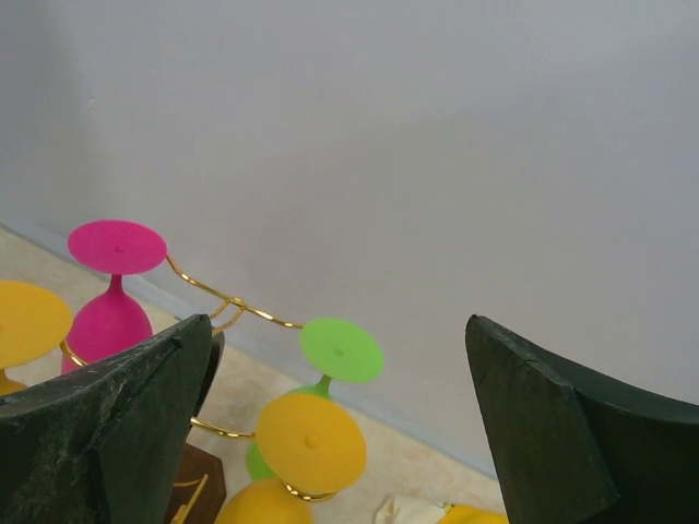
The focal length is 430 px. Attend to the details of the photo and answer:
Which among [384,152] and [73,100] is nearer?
[384,152]

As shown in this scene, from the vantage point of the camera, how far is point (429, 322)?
57.3 cm

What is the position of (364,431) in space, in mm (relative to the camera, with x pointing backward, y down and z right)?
(-617, 240, 22)

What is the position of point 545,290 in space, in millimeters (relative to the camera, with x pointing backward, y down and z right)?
(-508, 30, 234)

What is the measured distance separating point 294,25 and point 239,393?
46.3 cm

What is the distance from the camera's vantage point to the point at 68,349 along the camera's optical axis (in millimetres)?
270

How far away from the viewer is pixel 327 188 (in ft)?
1.719

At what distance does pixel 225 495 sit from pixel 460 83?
0.512 meters

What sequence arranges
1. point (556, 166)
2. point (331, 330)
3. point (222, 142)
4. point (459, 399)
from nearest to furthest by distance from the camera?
point (331, 330) → point (556, 166) → point (222, 142) → point (459, 399)

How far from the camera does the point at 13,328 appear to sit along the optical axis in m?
0.251

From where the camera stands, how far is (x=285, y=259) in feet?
1.937

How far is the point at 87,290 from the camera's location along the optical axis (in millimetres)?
631

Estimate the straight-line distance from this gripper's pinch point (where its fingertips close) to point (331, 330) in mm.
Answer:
230

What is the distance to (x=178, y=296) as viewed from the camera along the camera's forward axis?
67.5 centimetres

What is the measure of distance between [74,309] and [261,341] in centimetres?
26.5

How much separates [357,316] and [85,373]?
51.4cm

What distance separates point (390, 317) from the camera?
1.921 ft

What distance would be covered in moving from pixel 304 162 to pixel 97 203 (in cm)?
34.4

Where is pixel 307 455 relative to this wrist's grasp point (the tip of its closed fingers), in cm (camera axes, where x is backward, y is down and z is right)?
(-11.3, 9.7, -2.2)

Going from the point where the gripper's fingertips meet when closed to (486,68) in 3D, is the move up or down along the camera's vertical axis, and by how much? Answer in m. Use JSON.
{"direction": "up", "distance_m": 0.214}

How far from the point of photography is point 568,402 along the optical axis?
83 mm

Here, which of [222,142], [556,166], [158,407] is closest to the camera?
[158,407]

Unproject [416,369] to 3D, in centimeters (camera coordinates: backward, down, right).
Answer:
(-61.4, 14.9, 9.7)

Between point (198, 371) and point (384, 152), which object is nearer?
point (198, 371)

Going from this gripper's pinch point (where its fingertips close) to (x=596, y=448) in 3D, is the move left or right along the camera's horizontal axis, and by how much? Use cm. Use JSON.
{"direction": "right", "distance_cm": 4.7}

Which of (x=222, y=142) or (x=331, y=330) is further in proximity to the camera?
(x=222, y=142)

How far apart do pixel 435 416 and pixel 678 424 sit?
0.628 m
